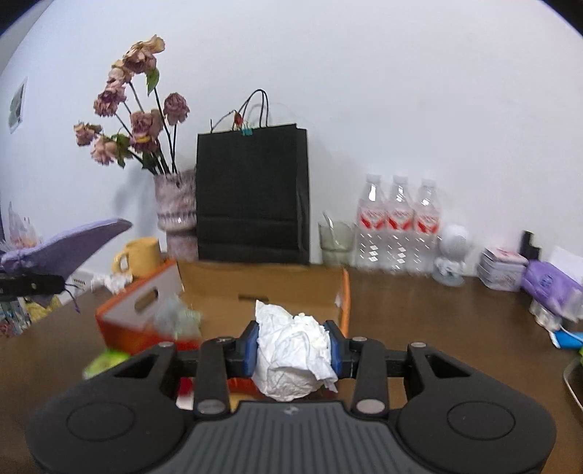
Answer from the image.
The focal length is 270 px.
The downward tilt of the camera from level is 15°.
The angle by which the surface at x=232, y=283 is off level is 89°.
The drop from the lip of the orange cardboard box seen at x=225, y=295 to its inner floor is 71 millimeters.
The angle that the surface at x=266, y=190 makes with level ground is 87°.
